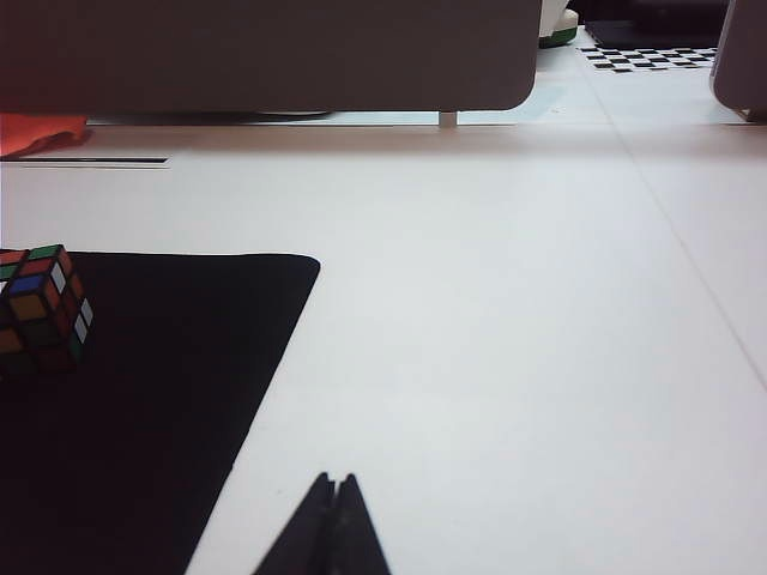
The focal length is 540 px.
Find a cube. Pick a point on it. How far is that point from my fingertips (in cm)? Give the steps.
Where the fingertips would meet: pixel (339, 497), depth ≈ 9.6 cm
Cube: pixel (46, 314), depth ≈ 30.7 cm
Forward = object depth - fingertip depth = 30.7 - 9.6 = 21.1 cm
Right of the fingertips ≈ -18.4 cm
Down from the fingertips ≈ -2.1 cm
Total distance = sqrt(forward^2 + right^2 + down^2) = sqrt(21.1^2 + (-18.4)^2 + (-2.1)^2) = 28.1 cm
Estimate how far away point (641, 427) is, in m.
0.278
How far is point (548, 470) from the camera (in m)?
0.259
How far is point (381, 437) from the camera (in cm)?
28.0
